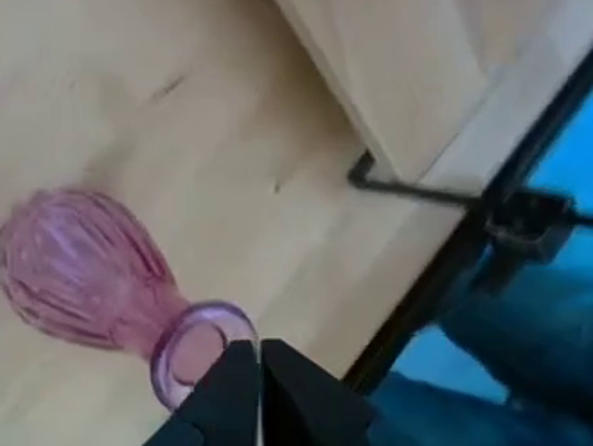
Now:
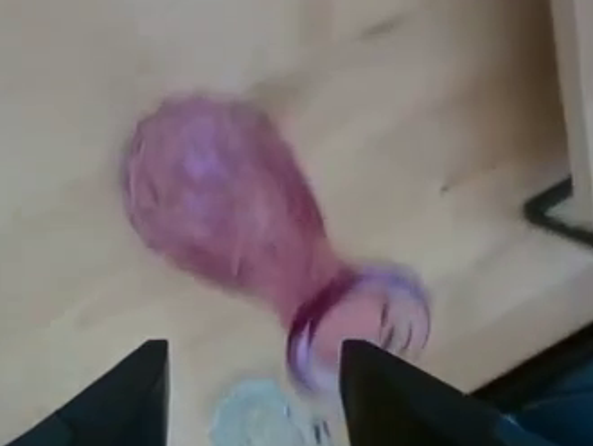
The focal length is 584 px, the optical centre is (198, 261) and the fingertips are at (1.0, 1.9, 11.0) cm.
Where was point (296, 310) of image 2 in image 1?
[152, 354]
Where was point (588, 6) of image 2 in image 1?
[318, 22]
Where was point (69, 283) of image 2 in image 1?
out of view
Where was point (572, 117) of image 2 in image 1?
[346, 105]
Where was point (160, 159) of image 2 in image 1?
[26, 254]
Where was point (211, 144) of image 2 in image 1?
[61, 232]
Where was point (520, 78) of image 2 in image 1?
[298, 78]
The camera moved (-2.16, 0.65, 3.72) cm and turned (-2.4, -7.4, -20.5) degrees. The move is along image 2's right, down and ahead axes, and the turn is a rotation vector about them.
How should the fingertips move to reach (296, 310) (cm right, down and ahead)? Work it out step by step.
Same point in image 1: (152, 354)
Lens distortion: small
With the camera's turn undone = (152, 354) rotated by (2.4, 7.4, 20.5) degrees = (201, 321)
Parallax in x = 201 - 296 = -95 px
Pixels from centre = 201 - 198 = 3 px
Depth = (focal length * move right - pixels from centre * move ahead) / parallax = (584 * (-2.16) - 3 * 3.72) / (-95) = (-1261.44 - 11.16) / (-95) = -1272.6 / (-95) = 13.4 cm
Right of the camera = (x - centre x) * depth / focal length = (296 - 198) * 13.4 / 584 = 2.2 cm
Down from the camera = (y - centre y) * depth / focal length = (310 - 261) * 13.4 / 584 = 1.1 cm
From the fingertips = (right, down, depth) - fingertips = (2.2, 1.1, 13.4) - (1.0, 1.9, 11.0) = (1.2, -0.8, 2.4) cm
If I closed now, would that point be between the fingertips? no
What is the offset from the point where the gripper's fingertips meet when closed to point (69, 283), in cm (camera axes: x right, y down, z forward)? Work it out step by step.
Same point in image 1: out of view, so can't triangulate
Depth by eye ≈ 25.7 cm
Right of the camera = (x - centre x) * depth / focal length = (69 - 198) * 25.7 / 584 = -5.7 cm
Down from the camera = (y - centre y) * depth / focal length = (283 - 261) * 25.7 / 584 = 1.0 cm
From the fingertips = (right, down, depth) - fingertips = (-5.7, 1.0, 25.7) - (1.0, 1.9, 11.0) = (-6.7, -0.9, 14.7) cm
If I closed now, would that point be between the fingertips? no
